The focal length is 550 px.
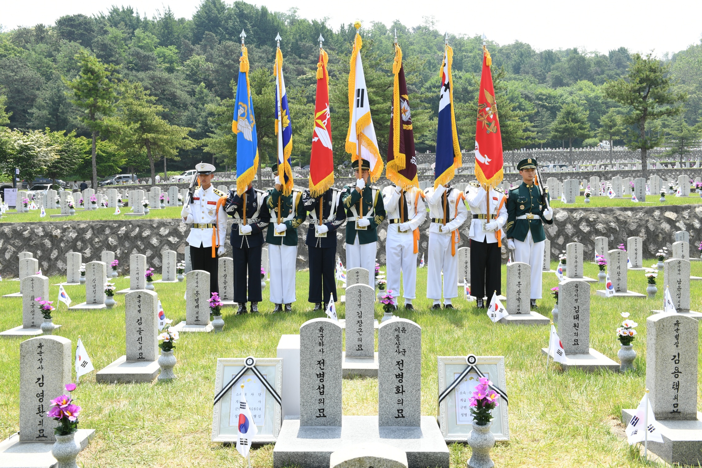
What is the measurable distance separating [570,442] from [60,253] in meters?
16.8

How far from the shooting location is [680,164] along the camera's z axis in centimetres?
4556

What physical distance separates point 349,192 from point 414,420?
18.2 ft

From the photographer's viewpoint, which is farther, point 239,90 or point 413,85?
point 413,85

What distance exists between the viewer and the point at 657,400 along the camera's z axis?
4484 millimetres

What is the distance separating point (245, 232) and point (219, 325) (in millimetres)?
1853

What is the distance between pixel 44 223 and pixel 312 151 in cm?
1216

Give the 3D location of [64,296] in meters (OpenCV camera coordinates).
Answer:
(-4.92, 1.07, 9.48)

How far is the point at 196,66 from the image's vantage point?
63875 millimetres

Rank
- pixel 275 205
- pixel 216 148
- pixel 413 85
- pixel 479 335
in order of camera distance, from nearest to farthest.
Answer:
pixel 479 335 → pixel 275 205 → pixel 216 148 → pixel 413 85

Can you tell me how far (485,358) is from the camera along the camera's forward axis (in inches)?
180

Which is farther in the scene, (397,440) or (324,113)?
(324,113)

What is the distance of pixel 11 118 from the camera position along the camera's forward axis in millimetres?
50219

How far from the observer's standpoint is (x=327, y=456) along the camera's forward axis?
403cm

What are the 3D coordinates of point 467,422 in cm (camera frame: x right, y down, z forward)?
(95, 154, 450)

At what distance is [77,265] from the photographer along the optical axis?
13859mm

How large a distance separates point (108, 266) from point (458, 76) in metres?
69.3

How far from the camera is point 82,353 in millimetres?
5621

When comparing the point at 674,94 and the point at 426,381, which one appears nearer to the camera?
the point at 426,381

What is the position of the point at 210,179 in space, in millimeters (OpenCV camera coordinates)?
(-2486, -959, 9750)

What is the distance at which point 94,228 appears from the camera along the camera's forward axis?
17375 millimetres

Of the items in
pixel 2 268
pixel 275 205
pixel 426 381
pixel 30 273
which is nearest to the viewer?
pixel 426 381

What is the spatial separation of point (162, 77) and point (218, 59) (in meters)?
8.01
